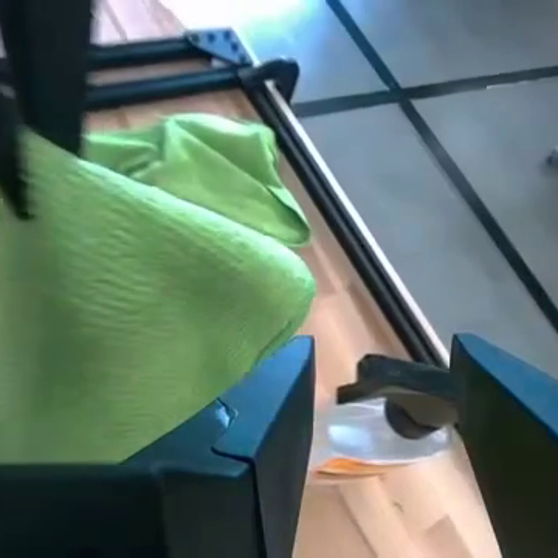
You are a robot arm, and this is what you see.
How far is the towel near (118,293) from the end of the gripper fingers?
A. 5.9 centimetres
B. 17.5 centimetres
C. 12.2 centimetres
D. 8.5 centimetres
A.

